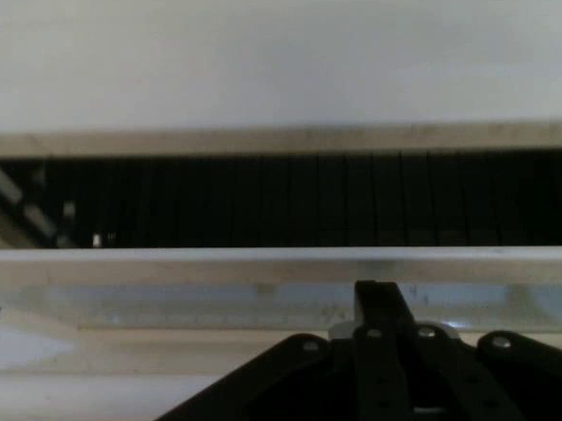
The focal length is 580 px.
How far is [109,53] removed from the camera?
207 millimetres

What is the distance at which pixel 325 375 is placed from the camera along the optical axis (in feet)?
0.418

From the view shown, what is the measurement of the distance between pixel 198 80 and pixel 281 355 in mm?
107

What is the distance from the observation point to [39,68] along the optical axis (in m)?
0.206

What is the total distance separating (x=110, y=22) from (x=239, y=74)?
0.188ft

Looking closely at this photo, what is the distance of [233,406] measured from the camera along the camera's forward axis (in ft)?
0.359

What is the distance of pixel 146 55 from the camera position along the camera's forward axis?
0.205m

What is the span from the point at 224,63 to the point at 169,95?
0.022 meters

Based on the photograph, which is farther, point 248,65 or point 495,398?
point 248,65

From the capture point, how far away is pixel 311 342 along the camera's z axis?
134 mm

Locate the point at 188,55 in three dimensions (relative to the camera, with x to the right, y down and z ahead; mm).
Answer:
(-32, -54, 204)

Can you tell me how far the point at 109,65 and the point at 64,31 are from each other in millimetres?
27

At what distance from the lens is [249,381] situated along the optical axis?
0.387 feet

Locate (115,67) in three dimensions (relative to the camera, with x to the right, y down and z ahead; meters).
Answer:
(-0.058, -0.050, 0.203)

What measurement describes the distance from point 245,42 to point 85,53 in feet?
0.189

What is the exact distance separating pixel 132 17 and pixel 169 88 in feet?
0.132

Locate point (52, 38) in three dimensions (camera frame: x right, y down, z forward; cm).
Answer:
(-8.3, -6.3, 21.3)

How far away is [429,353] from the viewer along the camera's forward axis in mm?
124

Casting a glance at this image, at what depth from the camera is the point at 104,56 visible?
207 mm

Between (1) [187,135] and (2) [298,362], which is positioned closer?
(2) [298,362]
